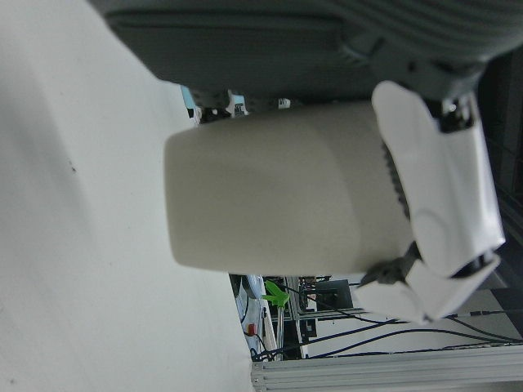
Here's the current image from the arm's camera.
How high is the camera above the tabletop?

around 7.2 in

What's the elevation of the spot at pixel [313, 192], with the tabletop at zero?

around 7.1 in

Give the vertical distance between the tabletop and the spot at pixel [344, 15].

around 7.6 in

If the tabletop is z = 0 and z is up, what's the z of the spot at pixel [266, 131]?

around 6.6 in

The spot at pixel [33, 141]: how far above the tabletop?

around 0.0 in

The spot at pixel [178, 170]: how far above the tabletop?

around 5.3 in

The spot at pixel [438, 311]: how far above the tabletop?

around 8.5 in

